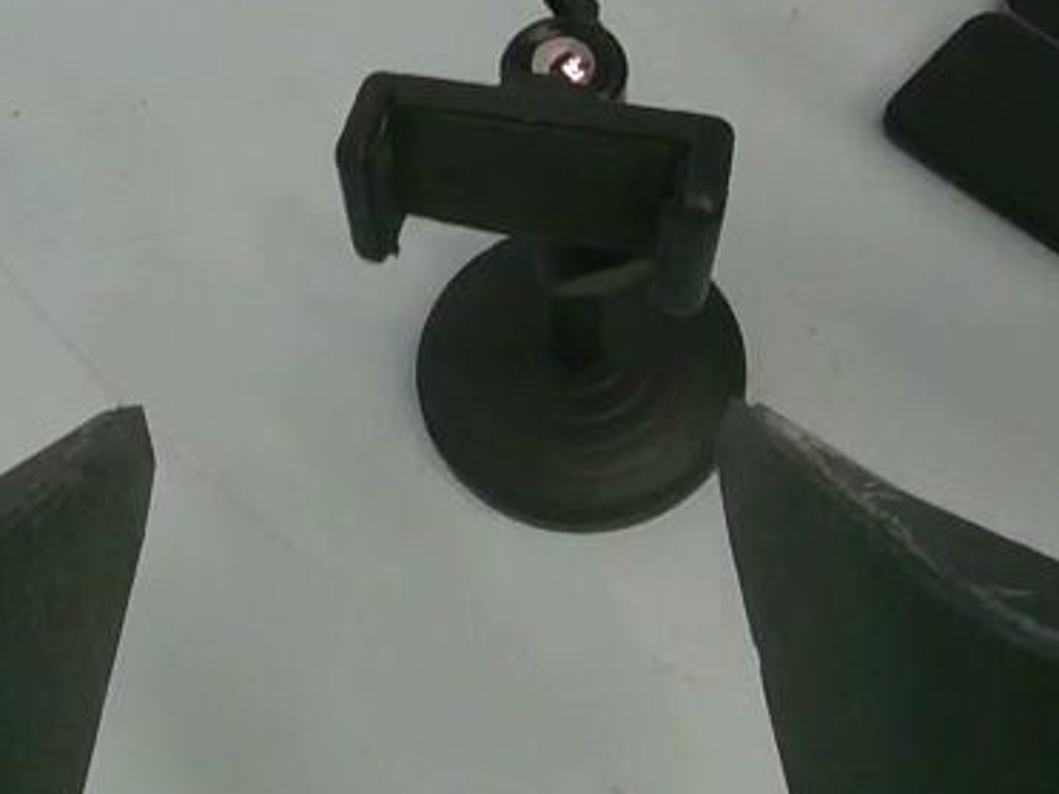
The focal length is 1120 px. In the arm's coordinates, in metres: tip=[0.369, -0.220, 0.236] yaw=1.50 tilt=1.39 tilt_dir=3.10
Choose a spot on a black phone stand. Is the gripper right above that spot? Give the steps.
Black phone stand: pixel (582, 351)
Going straight down, the gripper lands at: (550, 672)
Error right in the picture ≈ 0.016 m
Error up in the picture ≈ 0.095 m
Picture right, in the arm's axes = (cos(yaw), sin(yaw)) = (cos(1.50), sin(1.50)) = (0.071, 0.997)
Picture up, in the arm's axes = (-sin(yaw), cos(yaw)) = (-0.997, 0.071)
Move = error right * picture right + error up * picture up = 0.016 * (0.071, 0.997) + 0.095 * (-0.997, 0.071) = (-0.094, 0.023) m
New position = tip + move = (0.369, -0.220) + (-0.094, 0.023) = (0.275, -0.197) m
Length of the move = sqrt((-0.094)^2 + 0.023^2) = 0.097 m
Lined up (within 0.02 m)? 0.097 >= 0.02, so no
